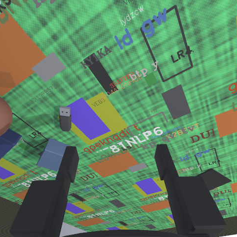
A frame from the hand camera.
I'd like the distance from the camera to the tile at (214, 178). No need to be exact.
Answer:
About 297 mm.
I'd like the distance from the camera to the spot at pixel (155, 172). No need to be exact.
Answer:
About 282 mm.
I'd like the distance from the camera to the plug at (65, 118). No need to be exact.
Answer:
About 187 mm.
